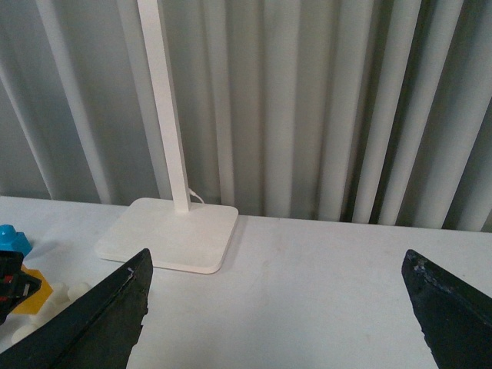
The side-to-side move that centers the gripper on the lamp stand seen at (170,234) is 13.9 cm to the left.
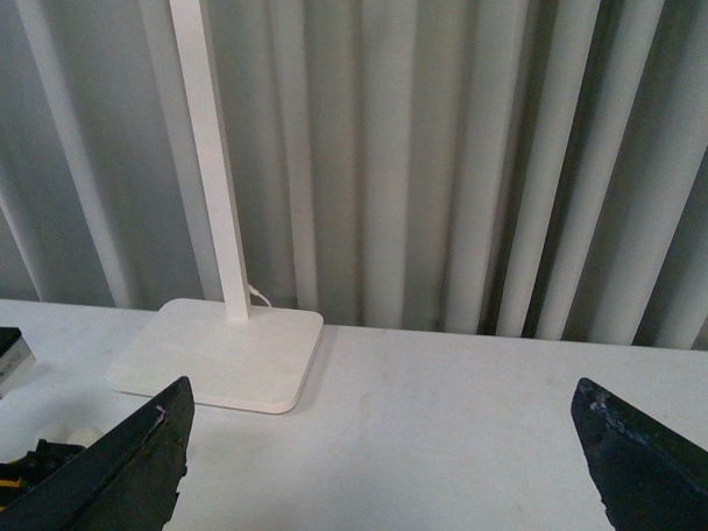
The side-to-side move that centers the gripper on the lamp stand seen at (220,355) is 13.8 cm to the left.
